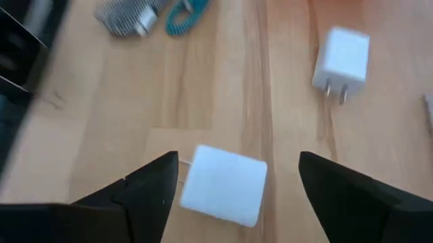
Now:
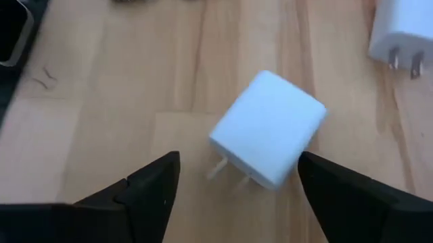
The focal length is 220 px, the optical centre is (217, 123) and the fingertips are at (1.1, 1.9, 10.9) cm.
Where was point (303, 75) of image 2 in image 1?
[263, 100]
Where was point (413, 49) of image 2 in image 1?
[340, 82]
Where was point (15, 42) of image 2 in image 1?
[30, 71]
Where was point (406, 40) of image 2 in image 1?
[334, 76]
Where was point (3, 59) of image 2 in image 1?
[20, 83]
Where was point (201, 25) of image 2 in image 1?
[184, 59]
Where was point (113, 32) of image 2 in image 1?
[112, 62]
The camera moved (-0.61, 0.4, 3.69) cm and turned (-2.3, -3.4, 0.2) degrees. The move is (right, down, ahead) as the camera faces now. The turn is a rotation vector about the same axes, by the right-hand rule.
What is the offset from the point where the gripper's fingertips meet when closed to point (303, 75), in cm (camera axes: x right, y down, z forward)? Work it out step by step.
Match in image 1: (263, 100)
Lens distortion: small
Without the rotation = (263, 100) rotated by (2.3, 3.4, -0.2) degrees = (277, 90)
Disparity in x = 277 − 303 = -26 px
Pixels from centre = 277 − 217 = 60 px
Depth = (focal length × move right − pixels from centre × move ahead) / disparity = (220 × (-0.61) − 60 × 3.69) / (-26) = (-134.2 − 221.4) / (-26) = -355.6 / (-26) = 13.7 cm
Right of the camera = (x − centre x) × depth / focal length = (303 − 217) × 13.7 / 220 = 5.4 cm
Down from the camera = (y − centre y) × depth / focal length = (75 − 123) × 13.7 / 220 = -3.0 cm
From the fingertips = (right, down, depth) − fingertips = (5.4, -3.0, 13.7) − (1.1, 1.9, 10.9) = (4.3, -4.9, 2.8) cm
Between the fingers? no
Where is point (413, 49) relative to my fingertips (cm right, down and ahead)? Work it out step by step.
Match in image 1: (340, 82)
Lens distortion: small
Without the rotation = (340, 82) rotated by (2.3, 3.4, -0.2) degrees = (359, 71)
Disparity in x = 359 − 413 = -54 px
Pixels from centre = 359 − 217 = 142 px
Depth = (focal length × move right − pixels from centre × move ahead) / disparity = (220 × (-0.61) − 142 × 3.69) / (-54) = (-134.2 − 523.98) / (-54) = -658.18 / (-54) = 12.2 cm
Right of the camera = (x − centre x) × depth / focal length = (413 − 217) × 12.2 / 220 = 10.9 cm
Down from the camera = (y − centre y) × depth / focal length = (49 − 123) × 12.2 / 220 = -4.1 cm
From the fingertips = (right, down, depth) − fingertips = (10.9, -4.1, 12.2) − (1.1, 1.9, 10.9) = (9.8, -6.0, 1.3) cm
Between the fingers? no
